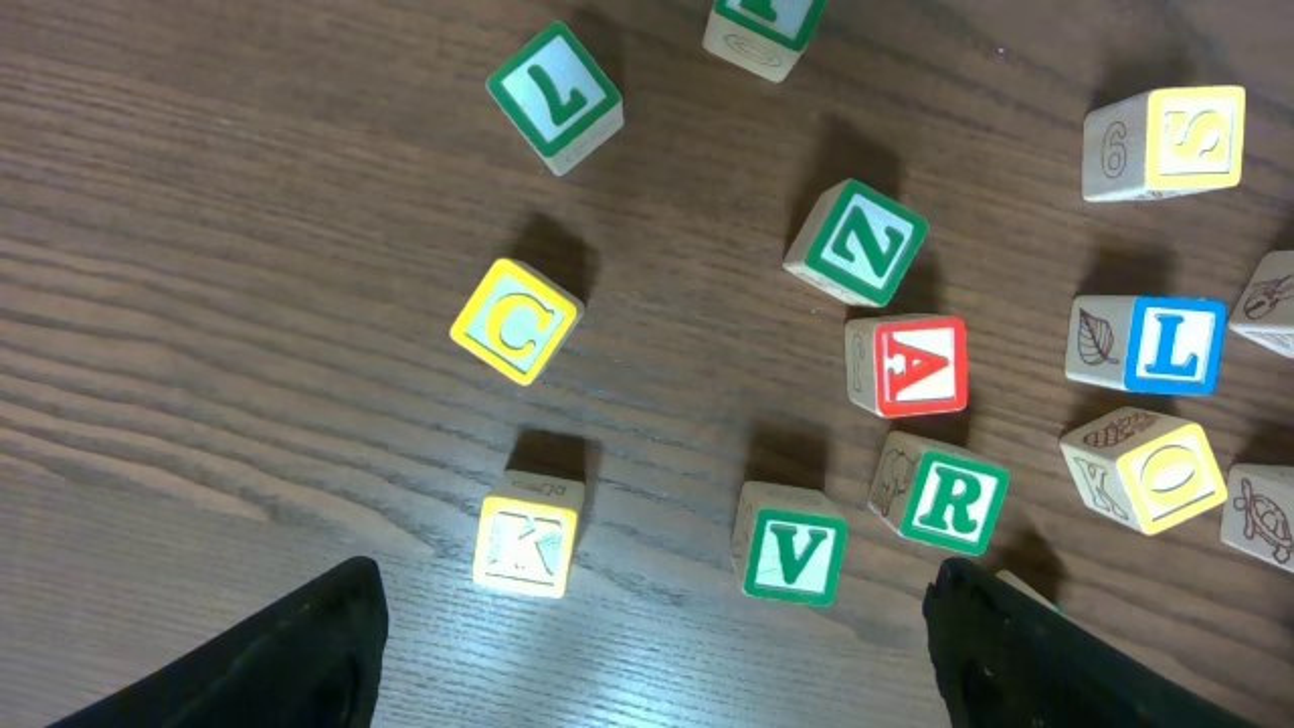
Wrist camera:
I need the width of the yellow-faced cube near (518,316). -> 1.2 inches.
Find the distance between the yellow-faced cube near (518,316) and the light-wood cube near (1139,453). -> 8.0 inches.
Need depth of the light-wood cube near (1139,453) from the camera. -> 8.2 inches.
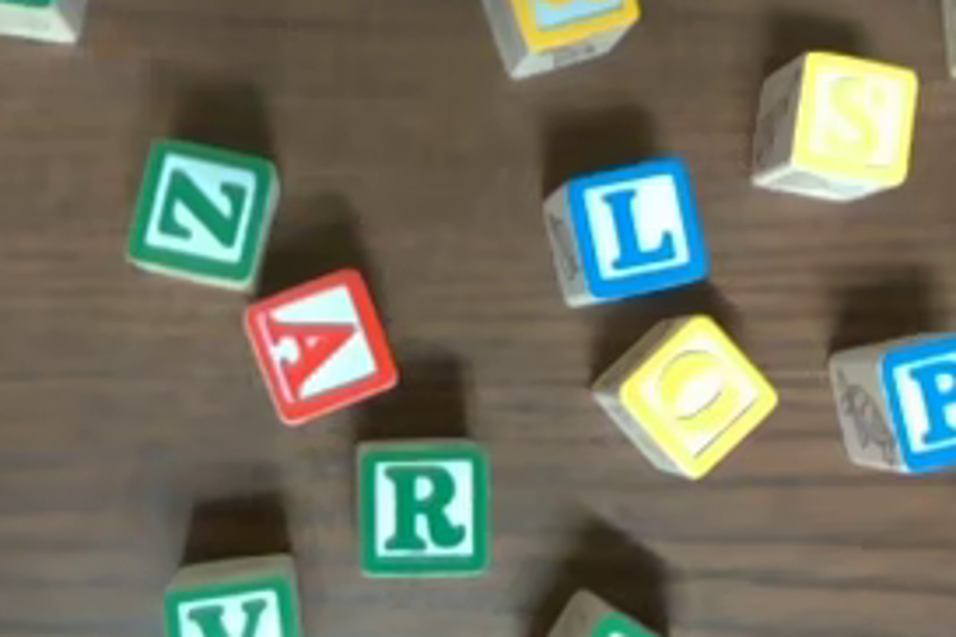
Need depth of the yellow-faced cube near (684,393) from the camera. -> 10.9 inches.
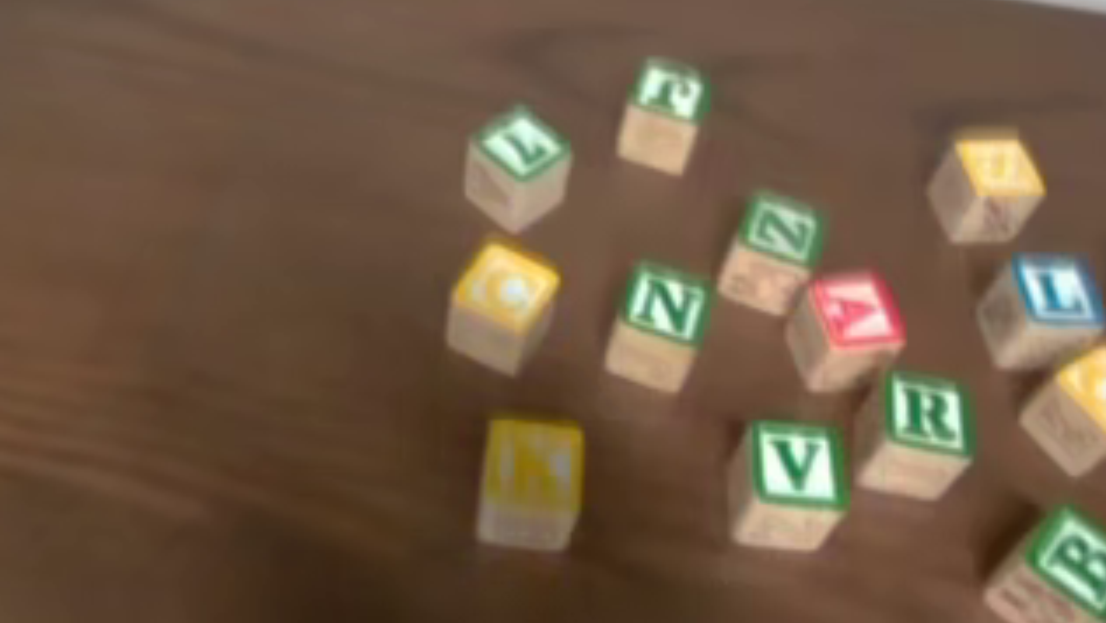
Need depth of the yellow-faced cube near (509,285) from the camera. -> 15.9 inches.
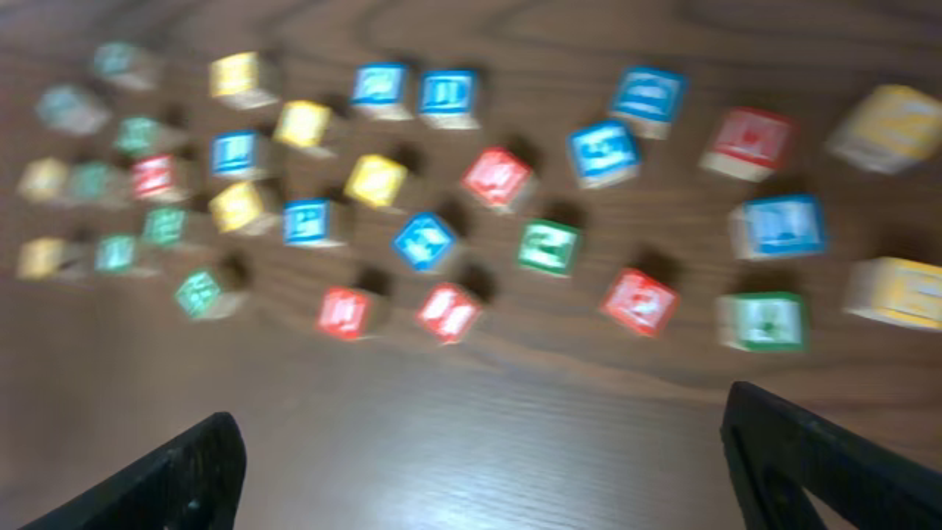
Need depth of the red-lettered cube near (639,302) from the camera. -> 10.8 inches.
